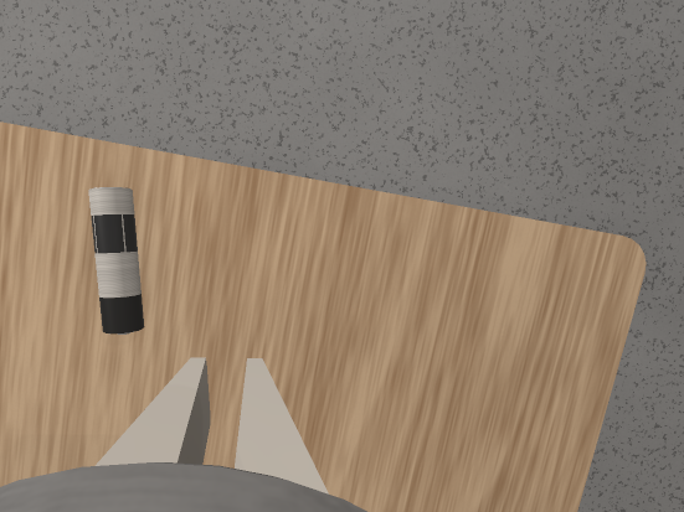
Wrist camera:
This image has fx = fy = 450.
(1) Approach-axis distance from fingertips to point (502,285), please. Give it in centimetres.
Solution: Point (502,285): 7.8 cm.
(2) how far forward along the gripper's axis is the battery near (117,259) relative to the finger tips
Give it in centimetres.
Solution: Something like 6.6 cm.
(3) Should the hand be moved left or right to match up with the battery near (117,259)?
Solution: Looks like left.
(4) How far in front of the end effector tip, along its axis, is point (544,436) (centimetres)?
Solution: Around 6.0 cm forward.
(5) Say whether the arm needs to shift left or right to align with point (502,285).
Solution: I'd say right.
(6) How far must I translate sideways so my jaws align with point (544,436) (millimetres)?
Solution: It's 118 mm right.
